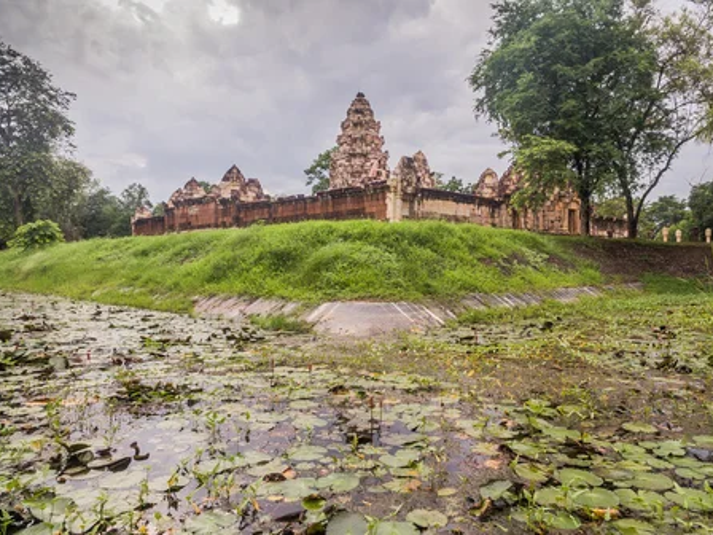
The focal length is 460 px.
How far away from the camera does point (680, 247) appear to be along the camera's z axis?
57.1 ft

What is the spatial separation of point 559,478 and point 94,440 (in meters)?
2.43

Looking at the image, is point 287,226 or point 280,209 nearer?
point 287,226

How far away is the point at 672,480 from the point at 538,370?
7.24 ft

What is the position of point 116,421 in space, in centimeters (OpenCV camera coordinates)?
(-146, 95, 303)

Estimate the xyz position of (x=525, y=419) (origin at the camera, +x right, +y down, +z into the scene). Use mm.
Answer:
(1081, 965, 2850)

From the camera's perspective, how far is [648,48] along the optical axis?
640 inches

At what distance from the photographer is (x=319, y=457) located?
2.36 meters

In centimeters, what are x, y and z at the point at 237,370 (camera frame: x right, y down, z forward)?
(-105, 93, 432)

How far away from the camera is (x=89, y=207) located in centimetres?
5309

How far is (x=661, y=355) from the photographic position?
4.63m

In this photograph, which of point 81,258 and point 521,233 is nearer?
point 521,233

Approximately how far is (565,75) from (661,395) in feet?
50.9

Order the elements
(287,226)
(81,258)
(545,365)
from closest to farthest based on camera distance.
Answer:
1. (545,365)
2. (287,226)
3. (81,258)

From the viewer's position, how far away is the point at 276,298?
8.34m

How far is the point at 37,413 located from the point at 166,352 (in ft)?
6.64

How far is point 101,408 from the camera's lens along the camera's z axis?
10.8 ft

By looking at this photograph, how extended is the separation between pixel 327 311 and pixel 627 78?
15723 mm

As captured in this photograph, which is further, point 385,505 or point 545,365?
point 545,365

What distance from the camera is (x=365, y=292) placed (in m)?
7.94

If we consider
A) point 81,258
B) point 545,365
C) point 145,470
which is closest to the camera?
point 145,470

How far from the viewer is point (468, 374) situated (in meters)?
4.01

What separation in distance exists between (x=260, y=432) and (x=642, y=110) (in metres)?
19.7
